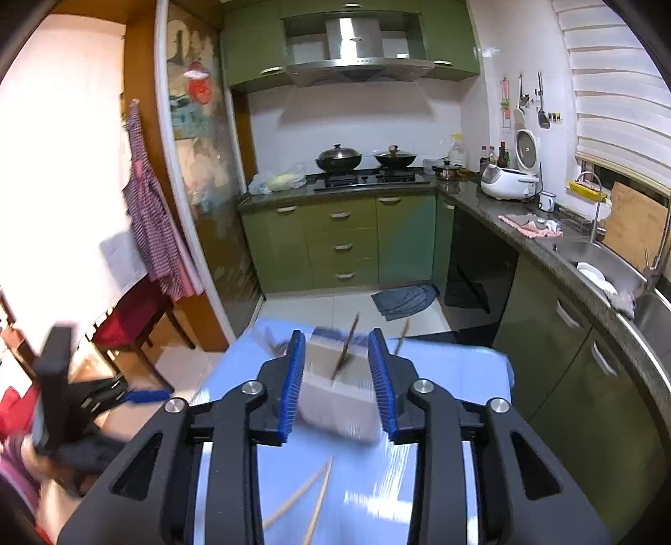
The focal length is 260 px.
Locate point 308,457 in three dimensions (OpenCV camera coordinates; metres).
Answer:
(-0.040, 0.283, 0.333)

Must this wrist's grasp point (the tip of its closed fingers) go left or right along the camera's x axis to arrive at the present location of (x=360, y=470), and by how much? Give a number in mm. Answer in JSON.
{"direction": "right", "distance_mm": 40}

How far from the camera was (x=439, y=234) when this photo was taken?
61.47 inches

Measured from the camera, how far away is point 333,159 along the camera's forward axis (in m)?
1.56

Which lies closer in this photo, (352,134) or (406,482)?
(406,482)

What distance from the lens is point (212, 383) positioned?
47.8 centimetres

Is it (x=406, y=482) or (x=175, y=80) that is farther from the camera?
(x=175, y=80)

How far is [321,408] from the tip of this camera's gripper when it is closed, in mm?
248

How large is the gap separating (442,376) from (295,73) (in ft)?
5.66

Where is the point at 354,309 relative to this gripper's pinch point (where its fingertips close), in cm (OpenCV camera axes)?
(14.8, 19.1, 167.2)

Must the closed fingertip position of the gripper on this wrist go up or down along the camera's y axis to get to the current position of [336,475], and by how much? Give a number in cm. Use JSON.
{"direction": "down", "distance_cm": 26.0}

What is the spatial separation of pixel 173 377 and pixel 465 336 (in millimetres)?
1788

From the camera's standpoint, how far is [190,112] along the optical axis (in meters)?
0.97

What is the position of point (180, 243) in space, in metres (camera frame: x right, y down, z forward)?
(-0.731, -0.157, 1.073)

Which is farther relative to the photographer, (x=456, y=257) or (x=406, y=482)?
(x=456, y=257)

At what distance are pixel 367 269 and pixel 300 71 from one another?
1.43 metres

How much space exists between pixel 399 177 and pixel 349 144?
52.9 cm

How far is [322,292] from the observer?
195.6cm

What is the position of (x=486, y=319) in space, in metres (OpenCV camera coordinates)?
(0.698, 0.196, 1.017)

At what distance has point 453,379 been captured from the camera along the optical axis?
42.5 centimetres

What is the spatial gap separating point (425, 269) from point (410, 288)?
0.627ft

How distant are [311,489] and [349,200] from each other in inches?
58.65

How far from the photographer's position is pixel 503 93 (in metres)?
1.11

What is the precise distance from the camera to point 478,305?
109.9 cm

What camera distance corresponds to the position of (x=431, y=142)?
1801 millimetres

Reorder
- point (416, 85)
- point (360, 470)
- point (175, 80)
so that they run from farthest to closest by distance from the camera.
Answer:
1. point (416, 85)
2. point (175, 80)
3. point (360, 470)

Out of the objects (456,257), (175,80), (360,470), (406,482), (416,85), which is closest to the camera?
(406,482)
